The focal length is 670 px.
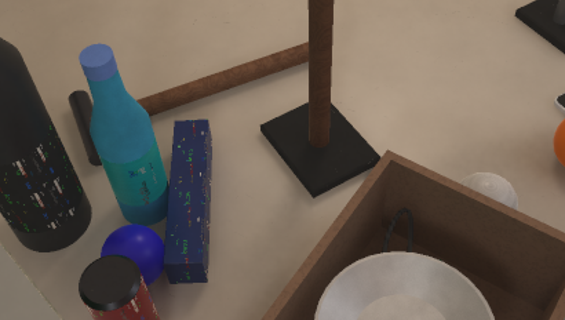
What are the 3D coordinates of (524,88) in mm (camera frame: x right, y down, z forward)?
(305, -89, 853)

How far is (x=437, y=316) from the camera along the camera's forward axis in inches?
22.42

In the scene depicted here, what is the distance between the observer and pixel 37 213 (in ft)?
2.199

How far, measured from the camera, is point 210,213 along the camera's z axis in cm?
75.2

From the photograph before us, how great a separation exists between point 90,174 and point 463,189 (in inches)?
17.11

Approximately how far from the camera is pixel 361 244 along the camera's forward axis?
691 millimetres

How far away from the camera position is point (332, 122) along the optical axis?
2.659 feet

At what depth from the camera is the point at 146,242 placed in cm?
66.0

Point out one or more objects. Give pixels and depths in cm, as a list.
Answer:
- can (123, 309): 54.6 cm

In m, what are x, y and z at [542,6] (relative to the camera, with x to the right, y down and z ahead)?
(0.355, -0.210, 0.927)

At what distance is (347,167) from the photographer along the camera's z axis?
2.516ft

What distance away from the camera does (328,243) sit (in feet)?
1.915
